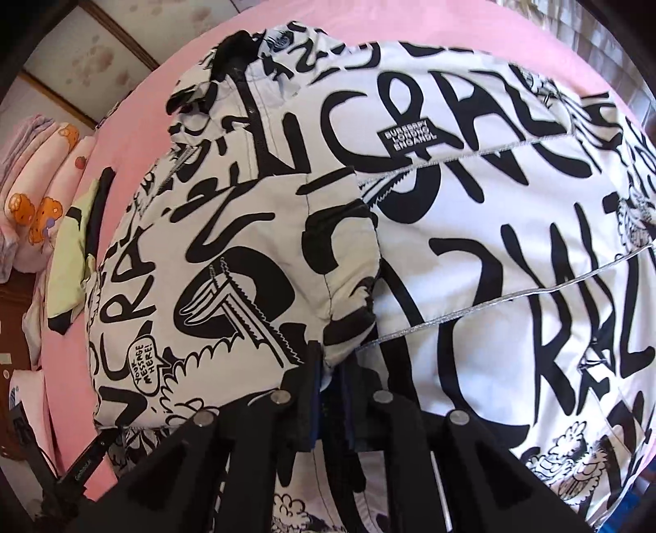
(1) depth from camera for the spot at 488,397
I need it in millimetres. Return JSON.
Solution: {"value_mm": 103}
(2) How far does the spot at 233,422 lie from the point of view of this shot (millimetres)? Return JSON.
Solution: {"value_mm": 69}
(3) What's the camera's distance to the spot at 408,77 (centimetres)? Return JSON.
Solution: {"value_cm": 15.9}
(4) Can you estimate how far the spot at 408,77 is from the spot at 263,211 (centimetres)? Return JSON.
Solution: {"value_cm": 17.5}
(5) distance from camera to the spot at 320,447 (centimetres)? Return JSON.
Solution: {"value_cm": 12.1}
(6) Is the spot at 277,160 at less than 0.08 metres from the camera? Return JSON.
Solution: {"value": false}
